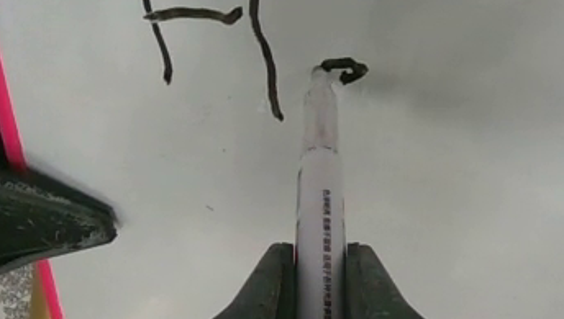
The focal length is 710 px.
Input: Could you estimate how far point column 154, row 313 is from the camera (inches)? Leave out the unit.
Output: 11.5
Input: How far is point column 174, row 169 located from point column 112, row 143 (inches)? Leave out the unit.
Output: 0.8
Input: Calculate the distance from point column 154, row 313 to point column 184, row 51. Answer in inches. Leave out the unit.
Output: 5.3
